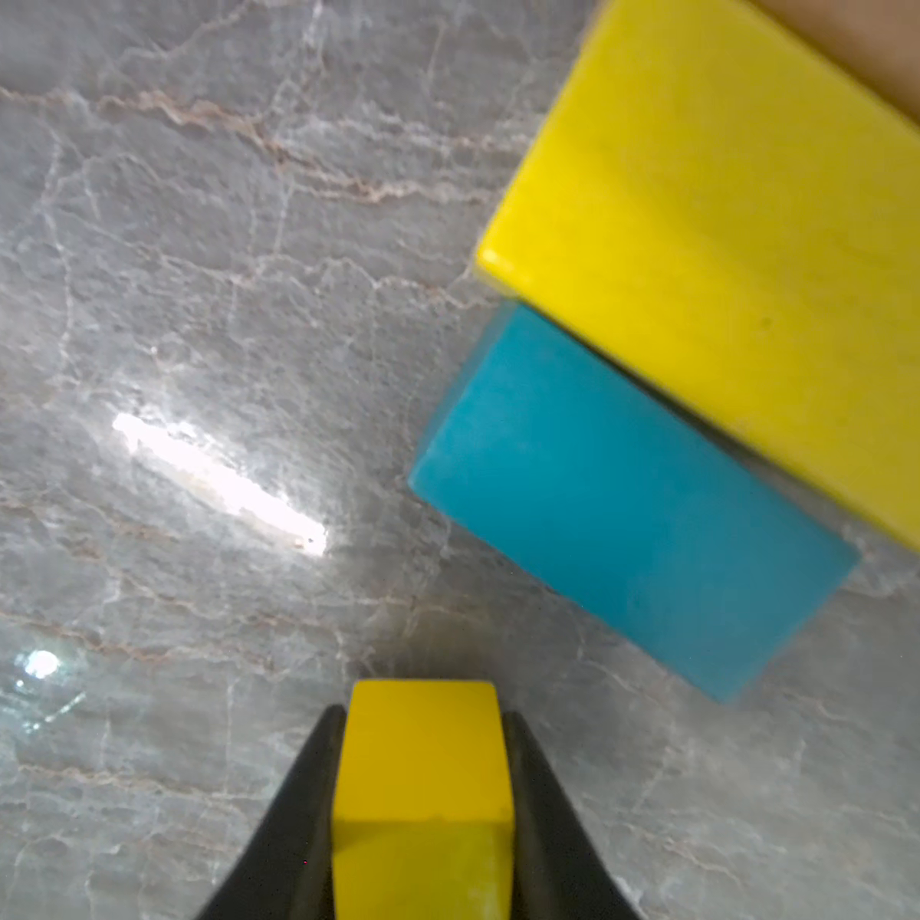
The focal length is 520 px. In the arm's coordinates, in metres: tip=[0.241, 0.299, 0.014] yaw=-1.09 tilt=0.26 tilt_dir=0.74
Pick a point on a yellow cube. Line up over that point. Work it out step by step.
Yellow cube: at (424, 764)
Spot straight below the gripper: (419, 742)
Offset right in the picture ≈ 0.002 m
Offset up in the picture ≈ 0.009 m, ignoring height (the point only appears below the landing spot because of the viewpoint)
Picture right, in the arm's axes = (cos(yaw), sin(yaw)) = (cos(-1.09), sin(-1.09)) = (0.462, -0.887)
Picture up, in the arm's axes = (-sin(yaw), cos(yaw)) = (0.887, 0.462)
Move = offset right × picture right + offset up × picture up = 0.002 × (0.462, -0.887) + 0.009 × (0.887, 0.462) = (0.009, 0.002) m
Goal = tip + move = (0.241, 0.299) + (0.009, 0.002) = (0.250, 0.301) m
Length of the move = √(0.009² + 0.002²) = 0.009 m
Lined up to begin with (within 0.02 m)? 0.009 < 0.02, so yes
